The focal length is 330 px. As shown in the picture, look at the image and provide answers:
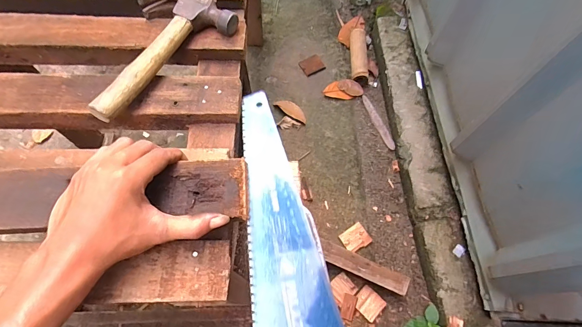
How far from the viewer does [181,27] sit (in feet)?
1.390

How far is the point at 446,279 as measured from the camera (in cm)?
69.3

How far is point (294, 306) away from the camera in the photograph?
30.2 centimetres

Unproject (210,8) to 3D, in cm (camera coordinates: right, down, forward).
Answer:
(-10.8, -20.7, 43.7)

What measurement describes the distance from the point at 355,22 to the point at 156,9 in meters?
0.778

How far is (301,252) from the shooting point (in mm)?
313

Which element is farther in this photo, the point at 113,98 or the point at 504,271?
the point at 504,271

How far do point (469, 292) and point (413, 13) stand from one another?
737 mm

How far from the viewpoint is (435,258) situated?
708mm

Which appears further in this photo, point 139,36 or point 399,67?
point 399,67

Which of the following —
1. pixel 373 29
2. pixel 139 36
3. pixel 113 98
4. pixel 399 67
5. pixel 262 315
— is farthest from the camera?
pixel 373 29

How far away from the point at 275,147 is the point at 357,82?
0.693m

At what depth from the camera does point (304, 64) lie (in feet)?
3.225

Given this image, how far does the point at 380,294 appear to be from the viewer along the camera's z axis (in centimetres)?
73.2

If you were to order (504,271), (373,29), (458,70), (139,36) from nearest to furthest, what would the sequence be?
(139,36) → (504,271) → (458,70) → (373,29)

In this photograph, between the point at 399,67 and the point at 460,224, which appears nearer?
the point at 460,224

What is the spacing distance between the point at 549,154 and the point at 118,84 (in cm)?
59.7

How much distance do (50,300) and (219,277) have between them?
0.441 feet

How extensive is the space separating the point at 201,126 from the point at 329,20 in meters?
0.818

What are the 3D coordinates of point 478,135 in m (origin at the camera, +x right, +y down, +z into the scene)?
(0.344, -0.052, 0.601)

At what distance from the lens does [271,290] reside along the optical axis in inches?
12.13

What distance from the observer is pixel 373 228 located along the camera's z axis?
796mm

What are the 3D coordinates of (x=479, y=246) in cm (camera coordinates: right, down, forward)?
(37.9, 16.7, 65.8)
